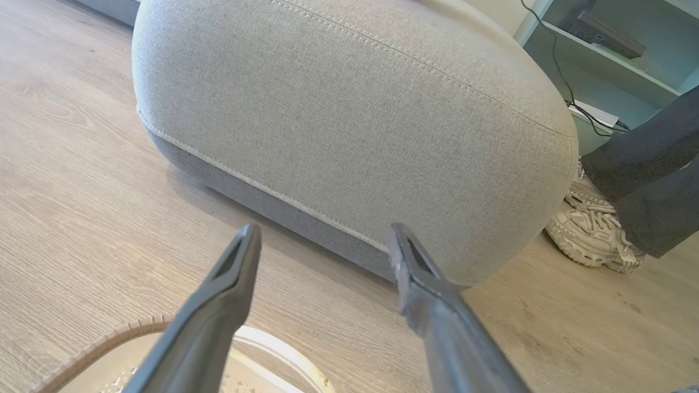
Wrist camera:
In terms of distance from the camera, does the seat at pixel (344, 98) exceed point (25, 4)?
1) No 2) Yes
1) No
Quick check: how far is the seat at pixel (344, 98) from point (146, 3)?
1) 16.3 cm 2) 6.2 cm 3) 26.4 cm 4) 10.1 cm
3) 26.4 cm
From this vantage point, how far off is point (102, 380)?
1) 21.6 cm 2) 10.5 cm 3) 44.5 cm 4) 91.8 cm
1) 21.6 cm
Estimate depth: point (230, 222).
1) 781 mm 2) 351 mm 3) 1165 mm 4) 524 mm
4) 524 mm
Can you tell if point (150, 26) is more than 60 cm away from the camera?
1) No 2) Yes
1) No
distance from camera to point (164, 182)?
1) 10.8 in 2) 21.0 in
2) 21.0 in
